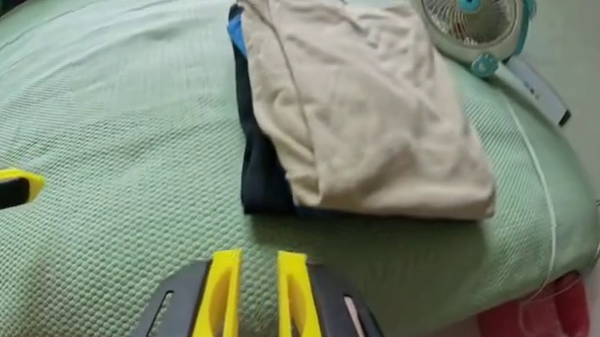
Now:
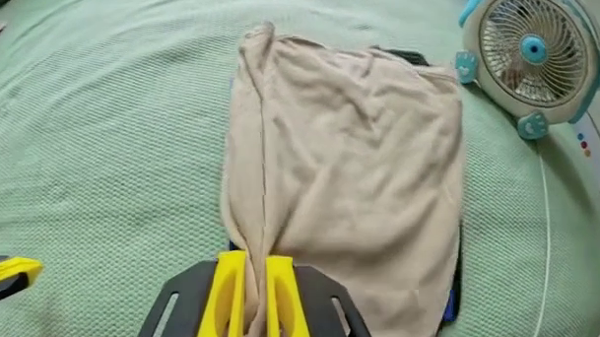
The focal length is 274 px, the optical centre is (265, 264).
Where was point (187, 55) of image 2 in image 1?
[170, 34]
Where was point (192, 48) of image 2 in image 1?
[175, 28]
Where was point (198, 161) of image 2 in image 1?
[196, 94]
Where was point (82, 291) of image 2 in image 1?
[63, 232]
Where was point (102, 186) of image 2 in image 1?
[91, 131]
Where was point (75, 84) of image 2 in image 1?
[57, 66]
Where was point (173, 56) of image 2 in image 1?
[156, 35]
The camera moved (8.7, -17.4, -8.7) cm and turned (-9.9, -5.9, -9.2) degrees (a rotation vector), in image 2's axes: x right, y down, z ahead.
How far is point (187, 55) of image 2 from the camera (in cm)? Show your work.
Match in image 1: (170, 34)
Lens distortion: too large to triangulate
Depth ≈ 47.5 cm
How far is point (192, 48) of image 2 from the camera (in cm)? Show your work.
Match in image 1: (175, 28)
Lens distortion: too large to triangulate
Depth ≈ 47.3 cm
